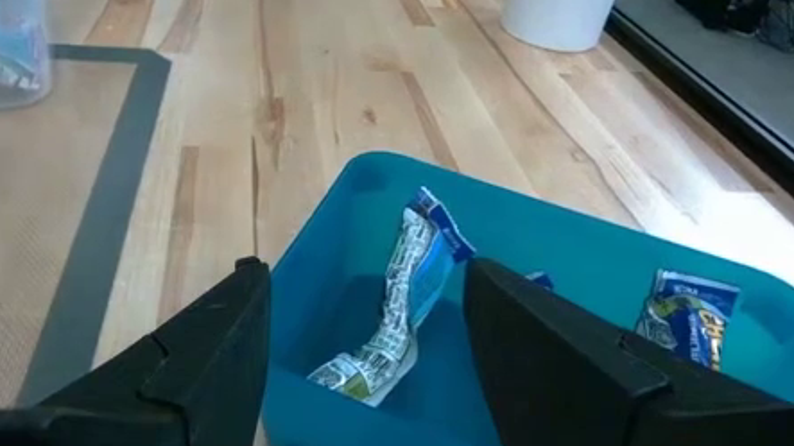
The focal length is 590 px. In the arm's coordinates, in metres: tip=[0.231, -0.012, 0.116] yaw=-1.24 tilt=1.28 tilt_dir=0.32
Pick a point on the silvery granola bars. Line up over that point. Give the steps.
Silvery granola bars: at (397, 319)
Going straight down, the gripper lands: below the image
Offset right in the image ≈ 0.023 m
Offset up in the image ≈ 0.073 m
Image right, in the arm's axes = (cos(yaw), sin(yaw)) = (cos(-1.24), sin(-1.24)) = (0.325, -0.946)
Image up, in the arm's axes = (-sin(yaw), cos(yaw)) = (0.946, 0.325)
Move = offset right × image right + offset up × image up = 0.023 × (0.325, -0.946) + 0.073 × (0.946, 0.325) = (0.077, 0.002) m
Target = tip + move = (0.231, -0.012) + (0.077, 0.002) = (0.308, -0.010) m
Distance to move = √(0.077² + 0.002²) = 0.077 m
Lined up before the move (within 0.02 m)? 0.077 ≥ 0.02, so no
